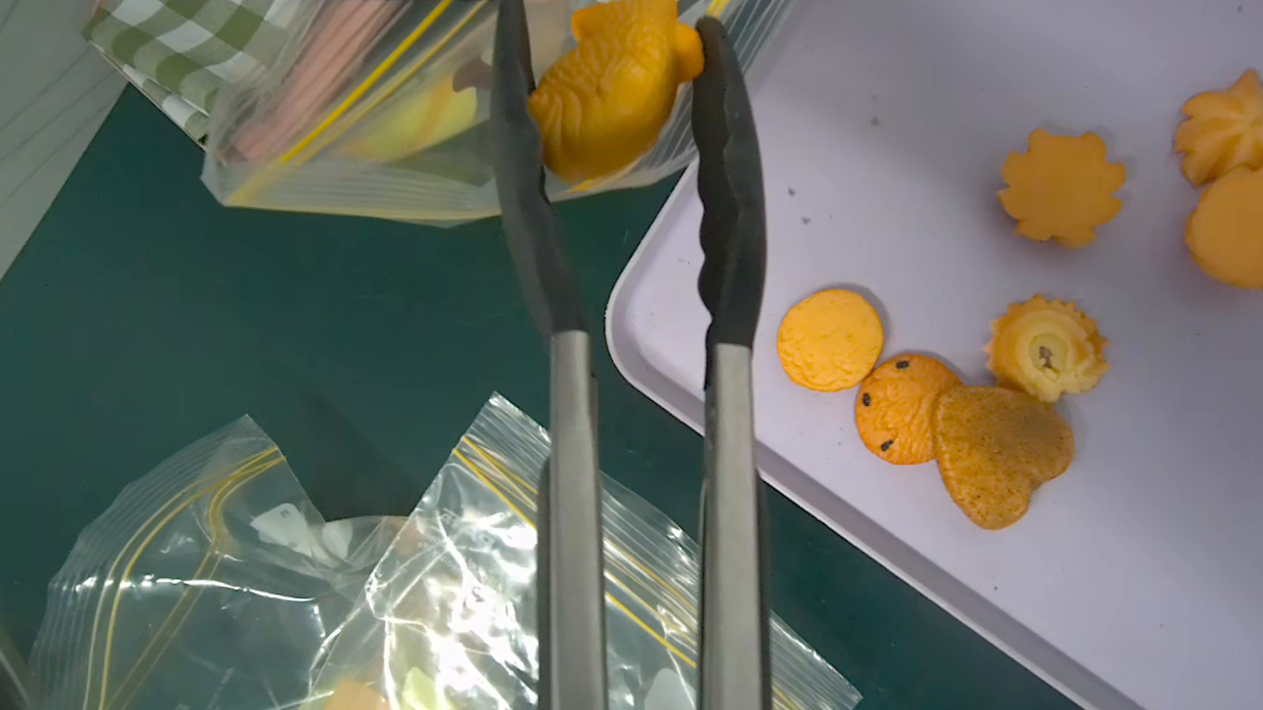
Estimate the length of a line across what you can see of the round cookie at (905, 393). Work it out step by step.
Real span ≈ 4.3 cm
Opposite edges: (884, 458), (919, 355)
Span in pixels = √((919 − 884)² + (458 − 355)²) = 109 px
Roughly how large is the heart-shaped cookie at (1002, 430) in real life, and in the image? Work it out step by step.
Real span ≈ 4.7 cm
Opposite edges: (948, 491), (1034, 397)
Span in pixels = √((1034 − 948)² + (491 − 397)²) = 127 px
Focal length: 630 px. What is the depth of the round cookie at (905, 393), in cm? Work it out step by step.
Distance from the camera = focal length × real span / span in pixels = 630 × 4.3 / 109 = 24.9 cm
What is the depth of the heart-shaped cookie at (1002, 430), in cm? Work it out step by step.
Distance from the camera = focal length × real span / span in pixels = 630 × 4.7 / 127 = 23.3 cm
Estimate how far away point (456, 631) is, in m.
0.27
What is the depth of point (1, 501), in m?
0.41
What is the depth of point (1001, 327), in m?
0.25
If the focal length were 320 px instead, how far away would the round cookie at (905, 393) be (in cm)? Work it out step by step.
Distance from the camera = focal length × real span / span in pixels = 320 × 4.3 / 109 = 12.6 cm
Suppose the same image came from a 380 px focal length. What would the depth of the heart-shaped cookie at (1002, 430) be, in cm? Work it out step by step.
Distance from the camera = focal length × real span / span in pixels = 380 × 4.7 / 127 = 14.1 cm
